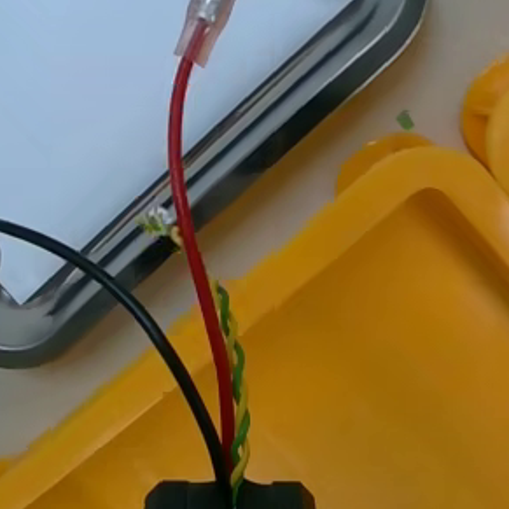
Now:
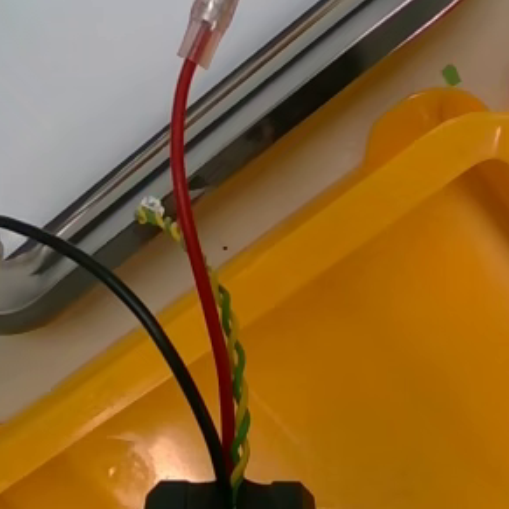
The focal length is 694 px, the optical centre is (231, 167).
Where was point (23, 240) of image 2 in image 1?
[40, 284]
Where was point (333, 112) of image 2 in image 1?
[304, 158]
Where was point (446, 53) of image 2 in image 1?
[399, 101]
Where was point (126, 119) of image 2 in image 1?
[125, 173]
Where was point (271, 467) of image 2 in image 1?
hidden
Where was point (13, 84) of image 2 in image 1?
[27, 148]
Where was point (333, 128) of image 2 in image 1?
[306, 172]
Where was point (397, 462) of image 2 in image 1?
[390, 479]
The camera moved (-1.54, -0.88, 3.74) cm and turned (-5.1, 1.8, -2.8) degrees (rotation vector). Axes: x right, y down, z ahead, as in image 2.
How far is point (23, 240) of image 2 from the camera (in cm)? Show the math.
In image 1: (40, 284)
Lens distortion: small
With the camera's turn undone = (40, 284) rotated by (5.1, -1.8, 2.8) degrees = (14, 212)
Shift in y = 212 - 240 = -28 px
Pixels from centre = 212 - 167 = 45 px
Depth = (focal length * move down - pixels from centre * move ahead) / shift = (694 * (-0.88) - 45 * 3.74) / (-28) = (-610.72 - 168.3) / (-28) = -779.02 / (-28) = 27.8 cm
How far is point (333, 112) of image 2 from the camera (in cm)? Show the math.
In image 1: (304, 158)
Lens distortion: small
With the camera's turn undone = (304, 158) rotated by (5.1, -1.8, 2.8) degrees = (284, 99)
Shift in x = 284 - 333 = -49 px
Pixels from centre = 284 - 231 = 53 px
Depth = (focal length * move right - pixels from centre * move ahead) / shift = (694 * (-1.54) - 53 * 3.74) / (-49) = (-1068.76 - 198.22) / (-49) = -1266.98 / (-49) = 25.9 cm
